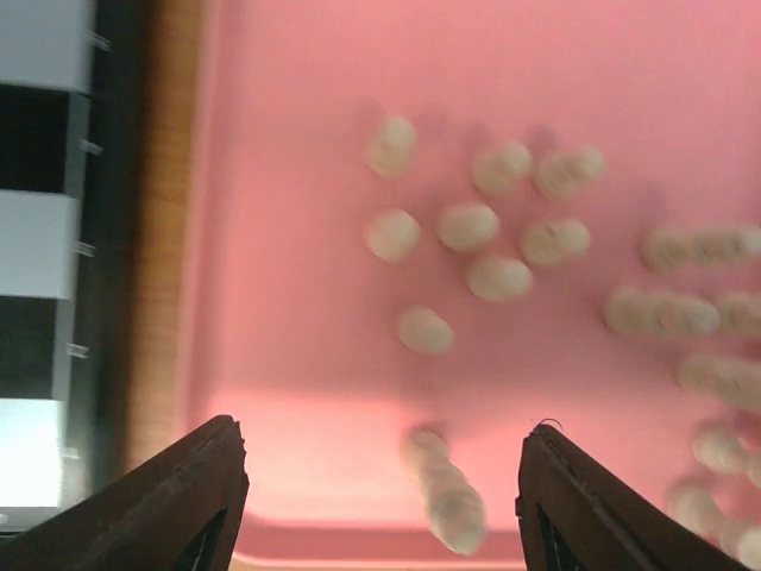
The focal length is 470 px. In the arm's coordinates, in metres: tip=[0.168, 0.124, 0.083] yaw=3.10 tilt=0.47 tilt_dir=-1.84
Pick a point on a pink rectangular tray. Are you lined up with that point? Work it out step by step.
Pink rectangular tray: at (291, 351)
Going straight down, the gripper lands at: (364, 380)
Gap right in the picture ≈ -0.025 m
Gap up in the picture ≈ 0.011 m
Picture right, in the arm's axes = (cos(yaw), sin(yaw)) = (cos(3.10), sin(3.10)) = (-0.999, 0.042)
Picture up, in the arm's axes = (-sin(yaw), cos(yaw)) = (-0.042, -0.999)
Move = gap right × picture right + gap up × picture up = -0.025 × (-0.999, 0.042) + 0.011 × (-0.042, -0.999) = (0.025, -0.012) m
Target = tip + move = (0.168, 0.124) + (0.025, -0.012) = (0.193, 0.112) m
Length of the move = √(0.025² + (-0.012)²) = 0.028 m
Lined up (within 0.02 m)? 0.028 ≥ 0.02, so no
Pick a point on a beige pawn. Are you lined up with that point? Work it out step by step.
Beige pawn: at (497, 169)
Going straight down, the gripper lands at: (364, 380)
Gap right in the picture ≈ 0.043 m
Gap up in the picture ≈ 0.073 m
Picture right, in the arm's axes = (cos(yaw), sin(yaw)) = (cos(3.10), sin(3.10)) = (-0.999, 0.042)
Picture up, in the arm's axes = (-sin(yaw), cos(yaw)) = (-0.042, -0.999)
Move = gap right × picture right + gap up × picture up = 0.043 × (-0.999, 0.042) + 0.073 × (-0.042, -0.999) = (-0.046, -0.071) m
Target = tip + move = (0.168, 0.124) + (-0.046, -0.071) = (0.122, 0.053) m
Length of the move = √((-0.046)² + (-0.071)²) = 0.085 m
Lined up (within 0.02 m)? 0.085 ≥ 0.02, so no
